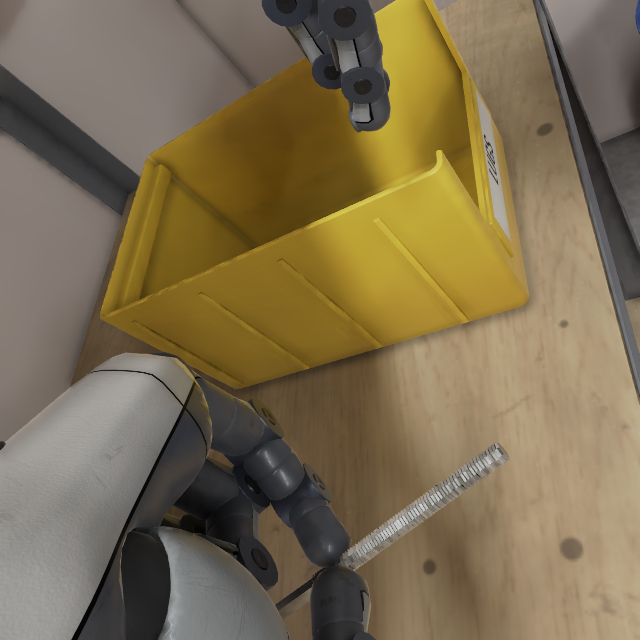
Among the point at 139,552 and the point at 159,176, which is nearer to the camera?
the point at 139,552

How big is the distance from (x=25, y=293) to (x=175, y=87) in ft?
1.515

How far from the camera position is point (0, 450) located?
0.101 m

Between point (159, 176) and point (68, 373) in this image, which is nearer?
point (159, 176)

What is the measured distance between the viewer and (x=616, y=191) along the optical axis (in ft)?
2.198

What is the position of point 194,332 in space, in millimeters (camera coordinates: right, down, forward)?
(-80, 8, 378)

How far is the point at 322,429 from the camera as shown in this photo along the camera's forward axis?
15.22 inches

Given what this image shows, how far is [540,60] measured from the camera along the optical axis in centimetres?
43.0

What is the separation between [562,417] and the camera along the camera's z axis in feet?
0.980

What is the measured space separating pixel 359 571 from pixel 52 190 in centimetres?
55.5

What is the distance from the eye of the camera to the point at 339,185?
0.460 m

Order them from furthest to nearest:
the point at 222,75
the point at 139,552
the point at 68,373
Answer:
the point at 222,75, the point at 68,373, the point at 139,552

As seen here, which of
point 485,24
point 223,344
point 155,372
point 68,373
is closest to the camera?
point 155,372

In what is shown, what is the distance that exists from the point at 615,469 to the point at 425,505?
160 millimetres

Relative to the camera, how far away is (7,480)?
0.289ft

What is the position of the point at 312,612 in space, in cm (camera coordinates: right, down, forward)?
(-0.2, 7.6, 15.4)

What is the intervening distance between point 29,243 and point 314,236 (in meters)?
0.456

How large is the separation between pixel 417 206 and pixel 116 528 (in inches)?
8.45

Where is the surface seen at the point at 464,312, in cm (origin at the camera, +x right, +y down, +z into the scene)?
(8.5, -0.4, 34.7)

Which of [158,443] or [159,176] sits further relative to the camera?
[159,176]

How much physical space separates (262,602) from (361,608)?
60 mm

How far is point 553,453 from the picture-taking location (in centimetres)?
29.3

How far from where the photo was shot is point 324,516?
172 mm
